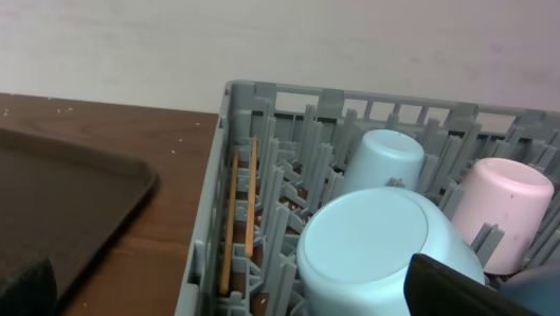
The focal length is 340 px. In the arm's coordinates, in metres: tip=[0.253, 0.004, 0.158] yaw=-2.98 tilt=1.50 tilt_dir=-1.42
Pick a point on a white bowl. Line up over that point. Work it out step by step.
White bowl: pixel (382, 262)
Going straight down, the gripper lands: below the image
Offset right in the image ≈ 0.095 m
Offset up in the image ≈ 0.083 m
Image right, in the arm's axes = (cos(yaw), sin(yaw)) = (cos(-2.98), sin(-2.98)) = (-0.987, -0.161)
Image up, in the arm's axes = (-sin(yaw), cos(yaw)) = (0.161, -0.987)
Move = offset right × image right + offset up × image up = 0.095 × (-0.987, -0.161) + 0.083 × (0.161, -0.987) = (-0.080, -0.097) m
Target = tip + move = (0.253, 0.004) + (-0.080, -0.097) = (0.173, -0.093) m
Distance to move = √((-0.080)² + (-0.097)²) = 0.126 m
Already lined up (within 0.02 m)? 0.126 ≥ 0.02, so no
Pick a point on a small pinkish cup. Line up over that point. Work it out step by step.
Small pinkish cup: pixel (516, 209)
Going straight down, the gripper lands: below the image
Offset right in the image ≈ 0.235 m
Offset up in the image ≈ 0.157 m
Image right, in the arm's axes = (cos(yaw), sin(yaw)) = (cos(-2.98), sin(-2.98)) = (-0.987, -0.161)
Image up, in the arm's axes = (-sin(yaw), cos(yaw)) = (0.161, -0.987)
Move = offset right × image right + offset up × image up = 0.235 × (-0.987, -0.161) + 0.157 × (0.161, -0.987) = (-0.207, -0.193) m
Target = tip + move = (0.253, 0.004) + (-0.207, -0.193) = (0.046, -0.189) m
Distance to move = √((-0.207)² + (-0.193)²) = 0.283 m
Already lined up (within 0.02 m)? 0.283 ≥ 0.02, so no
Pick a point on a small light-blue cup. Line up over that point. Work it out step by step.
Small light-blue cup: pixel (384, 161)
Going straight down, the gripper lands: below the image
Offset right in the image ≈ 0.142 m
Offset up in the image ≈ 0.204 m
Image right, in the arm's axes = (cos(yaw), sin(yaw)) = (cos(-2.98), sin(-2.98)) = (-0.987, -0.161)
Image up, in the arm's axes = (-sin(yaw), cos(yaw)) = (0.161, -0.987)
Move = offset right × image right + offset up × image up = 0.142 × (-0.987, -0.161) + 0.204 × (0.161, -0.987) = (-0.107, -0.224) m
Target = tip + move = (0.253, 0.004) + (-0.107, -0.224) = (0.146, -0.220) m
Distance to move = √((-0.107)² + (-0.224)²) = 0.248 m
Already lined up (within 0.02 m)? 0.248 ≥ 0.02, so no
